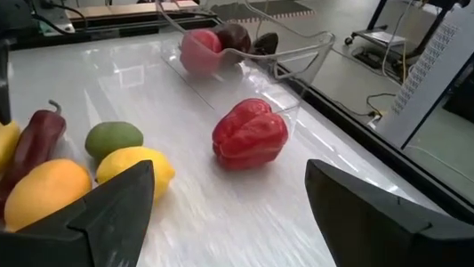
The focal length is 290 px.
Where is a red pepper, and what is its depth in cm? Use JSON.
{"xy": [250, 134], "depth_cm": 29.5}
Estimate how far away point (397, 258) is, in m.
0.06
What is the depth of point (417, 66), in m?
1.36
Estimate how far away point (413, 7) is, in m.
3.02
